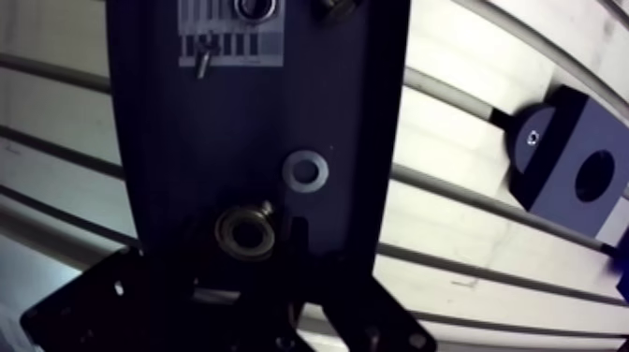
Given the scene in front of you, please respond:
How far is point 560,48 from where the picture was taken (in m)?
0.155

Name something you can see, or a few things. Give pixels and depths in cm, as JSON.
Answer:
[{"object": "housing", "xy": [552, 178], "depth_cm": 16.4}]

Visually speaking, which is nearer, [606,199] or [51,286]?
[606,199]

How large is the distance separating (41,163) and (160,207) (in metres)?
0.097

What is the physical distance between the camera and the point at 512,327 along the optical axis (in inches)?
10.45

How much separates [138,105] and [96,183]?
72mm

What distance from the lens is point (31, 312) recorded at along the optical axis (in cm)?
8.6

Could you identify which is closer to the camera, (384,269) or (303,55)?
(303,55)

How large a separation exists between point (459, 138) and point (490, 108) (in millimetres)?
27

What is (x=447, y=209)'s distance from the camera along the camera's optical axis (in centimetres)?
20.3

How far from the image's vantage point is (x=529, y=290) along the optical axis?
0.239m

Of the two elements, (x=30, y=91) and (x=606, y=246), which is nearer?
(x=30, y=91)

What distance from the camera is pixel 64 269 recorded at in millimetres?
210

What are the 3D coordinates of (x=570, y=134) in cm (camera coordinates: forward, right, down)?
(15.3, 13.8, -2.7)

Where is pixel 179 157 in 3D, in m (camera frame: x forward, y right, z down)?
(0.179, -0.069, -0.015)

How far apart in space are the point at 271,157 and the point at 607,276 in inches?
12.39

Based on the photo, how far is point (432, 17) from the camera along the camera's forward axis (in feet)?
0.501

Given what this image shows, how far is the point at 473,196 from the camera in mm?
206
